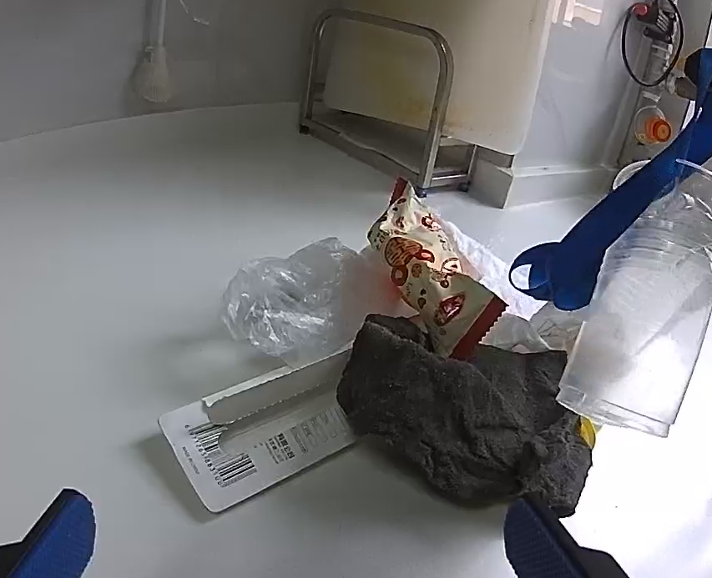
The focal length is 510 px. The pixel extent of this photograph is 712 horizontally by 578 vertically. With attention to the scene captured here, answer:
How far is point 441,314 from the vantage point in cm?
23.9

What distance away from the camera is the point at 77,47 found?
421 millimetres

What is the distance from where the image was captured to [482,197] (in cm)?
55.2

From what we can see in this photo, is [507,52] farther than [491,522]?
Yes

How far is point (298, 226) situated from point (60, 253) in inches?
7.43

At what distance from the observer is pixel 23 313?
0.27 m

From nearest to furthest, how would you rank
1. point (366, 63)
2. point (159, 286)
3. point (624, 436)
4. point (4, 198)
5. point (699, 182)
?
point (699, 182)
point (624, 436)
point (159, 286)
point (4, 198)
point (366, 63)

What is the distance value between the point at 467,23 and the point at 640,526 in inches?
16.98

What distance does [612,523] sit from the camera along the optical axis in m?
0.22

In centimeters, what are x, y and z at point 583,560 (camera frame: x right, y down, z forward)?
(4.4, 4.8, 7.9)

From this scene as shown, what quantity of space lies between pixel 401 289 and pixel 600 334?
0.365ft

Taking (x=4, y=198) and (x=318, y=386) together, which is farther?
(x=4, y=198)

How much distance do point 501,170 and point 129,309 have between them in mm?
403

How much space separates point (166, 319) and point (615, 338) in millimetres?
237

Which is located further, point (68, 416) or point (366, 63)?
point (366, 63)

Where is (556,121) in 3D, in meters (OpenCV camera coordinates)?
(0.236, -0.200, 0.547)

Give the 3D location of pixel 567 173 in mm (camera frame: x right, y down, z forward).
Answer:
(269, -150, 601)

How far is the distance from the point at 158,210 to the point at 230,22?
10.26 inches

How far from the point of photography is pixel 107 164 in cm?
47.2

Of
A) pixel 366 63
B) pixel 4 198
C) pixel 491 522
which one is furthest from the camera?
pixel 366 63

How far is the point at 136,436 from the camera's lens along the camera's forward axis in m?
0.21

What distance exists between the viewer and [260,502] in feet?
0.65

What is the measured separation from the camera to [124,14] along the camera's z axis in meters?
0.43
